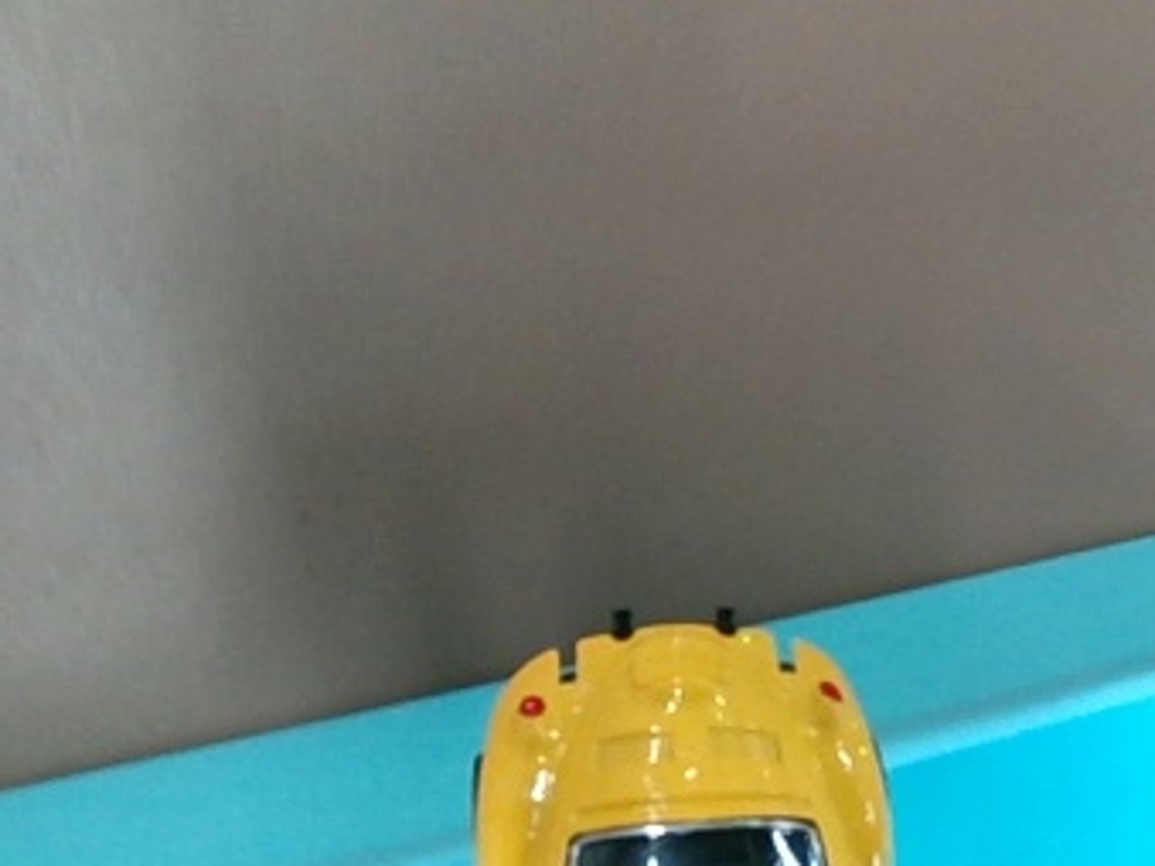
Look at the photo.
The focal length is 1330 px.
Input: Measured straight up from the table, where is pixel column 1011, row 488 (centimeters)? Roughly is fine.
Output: Measured up from the table, pixel column 1011, row 488 is at 0 centimetres.
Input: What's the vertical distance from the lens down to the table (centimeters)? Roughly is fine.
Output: The camera is 27 centimetres above the table.
